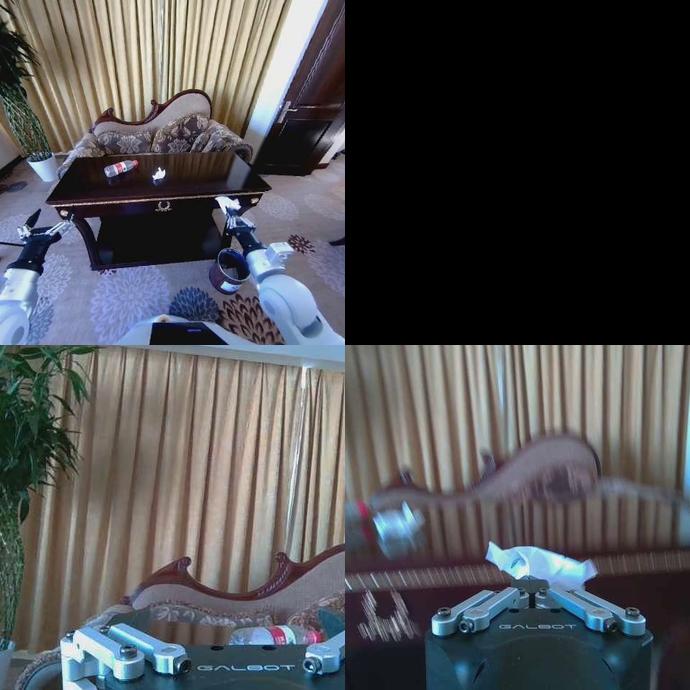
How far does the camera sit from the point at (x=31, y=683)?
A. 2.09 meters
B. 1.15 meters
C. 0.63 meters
B
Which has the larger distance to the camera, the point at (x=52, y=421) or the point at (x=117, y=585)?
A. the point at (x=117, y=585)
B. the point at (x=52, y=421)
A
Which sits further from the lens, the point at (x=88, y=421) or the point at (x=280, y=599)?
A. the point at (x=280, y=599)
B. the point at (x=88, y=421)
B
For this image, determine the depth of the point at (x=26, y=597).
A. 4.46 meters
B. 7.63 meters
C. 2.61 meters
C
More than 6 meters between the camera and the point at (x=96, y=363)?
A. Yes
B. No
B
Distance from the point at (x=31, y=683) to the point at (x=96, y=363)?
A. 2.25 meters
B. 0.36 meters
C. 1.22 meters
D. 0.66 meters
A
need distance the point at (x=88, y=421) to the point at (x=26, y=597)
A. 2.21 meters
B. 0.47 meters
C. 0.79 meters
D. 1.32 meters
D
